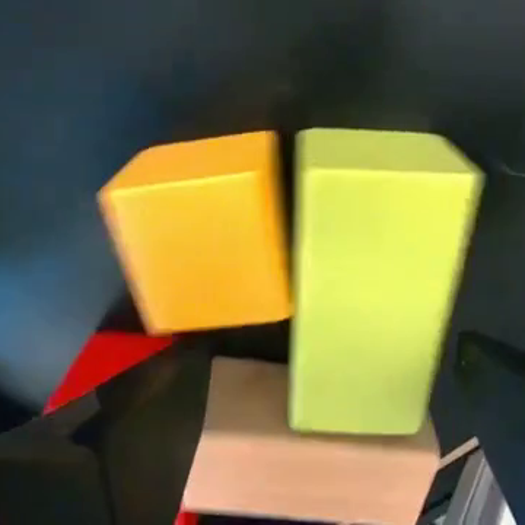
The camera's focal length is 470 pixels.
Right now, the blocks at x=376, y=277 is 1.4 inches from the gripper tips.
